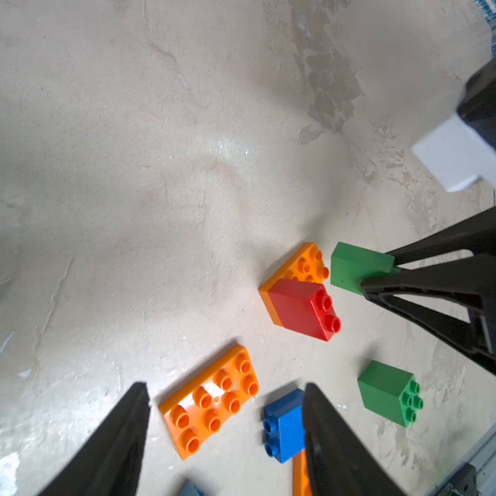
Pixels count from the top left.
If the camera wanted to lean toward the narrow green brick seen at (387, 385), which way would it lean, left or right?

Right.

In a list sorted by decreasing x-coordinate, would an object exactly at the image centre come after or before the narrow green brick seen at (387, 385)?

After.

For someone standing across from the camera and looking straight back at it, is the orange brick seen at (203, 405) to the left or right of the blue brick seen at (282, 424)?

Right.

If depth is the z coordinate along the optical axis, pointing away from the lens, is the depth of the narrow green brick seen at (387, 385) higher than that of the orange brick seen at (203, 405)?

Yes.

